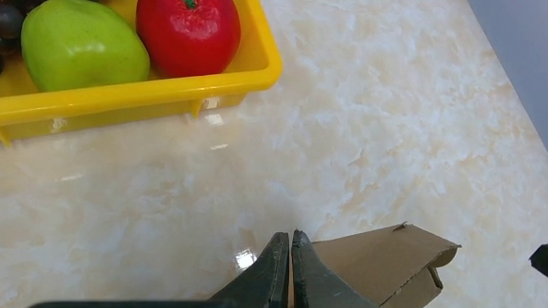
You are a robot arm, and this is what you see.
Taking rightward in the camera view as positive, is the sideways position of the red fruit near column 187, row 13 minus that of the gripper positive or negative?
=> negative
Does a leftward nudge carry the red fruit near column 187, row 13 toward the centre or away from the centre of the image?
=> away from the centre
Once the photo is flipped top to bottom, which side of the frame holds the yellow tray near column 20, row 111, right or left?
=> left
